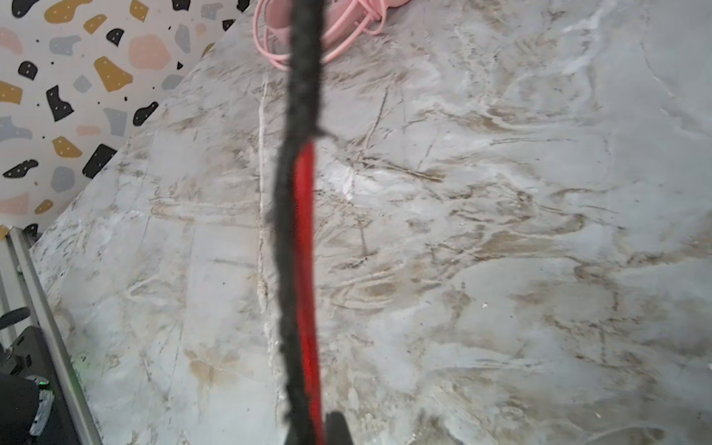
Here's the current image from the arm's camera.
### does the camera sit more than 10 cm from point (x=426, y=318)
yes

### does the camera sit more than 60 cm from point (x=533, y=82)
no

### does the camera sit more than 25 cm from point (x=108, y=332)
yes

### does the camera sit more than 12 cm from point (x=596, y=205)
yes

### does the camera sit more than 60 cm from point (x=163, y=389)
no

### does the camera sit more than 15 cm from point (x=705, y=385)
yes

